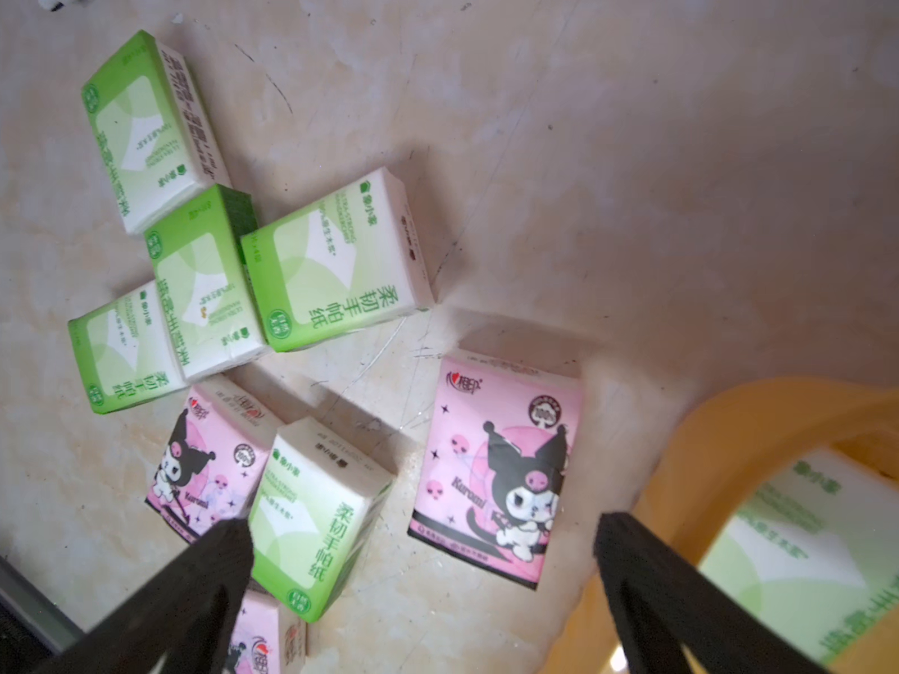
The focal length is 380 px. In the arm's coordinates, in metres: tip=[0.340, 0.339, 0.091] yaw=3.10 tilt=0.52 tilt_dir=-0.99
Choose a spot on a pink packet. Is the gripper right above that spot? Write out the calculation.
Pink packet: at (507, 410)
Where the gripper would land: (459, 471)
Error right in the picture ≈ 0.017 m
Error up in the picture ≈ 0.023 m
Picture right, in the arm's axes = (cos(yaw), sin(yaw)) = (cos(3.10), sin(3.10)) = (-0.999, 0.042)
Picture up, in the arm's axes = (-sin(yaw), cos(yaw)) = (-0.042, -0.999)
Move = error right * picture right + error up * picture up = 0.017 * (-0.999, 0.042) + 0.023 * (-0.042, -0.999) = (-0.018, -0.022) m
Target = tip + move = (0.340, 0.339) + (-0.018, -0.022) = (0.322, 0.317) m
Length of the move = sqrt((-0.018)^2 + (-0.022)^2) = 0.028 m
Lined up (within 0.02 m)? 0.028 >= 0.02, so no
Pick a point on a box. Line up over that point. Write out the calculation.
Box: at (335, 263)
Where the gripper would land: (459, 471)
Error right in the picture ≈ -0.051 m
Error up in the picture ≈ 0.075 m
Picture right, in the arm's axes = (cos(yaw), sin(yaw)) = (cos(3.10), sin(3.10)) = (-0.999, 0.042)
Picture up, in the arm's axes = (-sin(yaw), cos(yaw)) = (-0.042, -0.999)
Move = error right * picture right + error up * picture up = -0.051 * (-0.999, 0.042) + 0.075 * (-0.042, -0.999) = (0.048, -0.077) m
Target = tip + move = (0.340, 0.339) + (0.048, -0.077) = (0.388, 0.262) m
Length of the move = sqrt(0.048^2 + (-0.077)^2) = 0.091 m
Already lined up (within 0.02 m)? 0.091 >= 0.02, so no
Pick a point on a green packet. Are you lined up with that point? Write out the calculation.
Green packet: at (129, 370)
Where the gripper would land: (459, 471)
Error right in the picture ≈ -0.176 m
Error up in the picture ≈ 0.027 m
Picture right, in the arm's axes = (cos(yaw), sin(yaw)) = (cos(3.10), sin(3.10)) = (-0.999, 0.042)
Picture up, in the arm's axes = (-sin(yaw), cos(yaw)) = (-0.042, -0.999)
Move = error right * picture right + error up * picture up = -0.176 * (-0.999, 0.042) + 0.027 * (-0.042, -0.999) = (0.175, -0.034) m
Target = tip + move = (0.340, 0.339) + (0.175, -0.034) = (0.515, 0.305) m
Length of the move = sqrt(0.175^2 + (-0.034)^2) = 0.178 m
Lined up (within 0.02 m)? 0.178 >= 0.02, so no
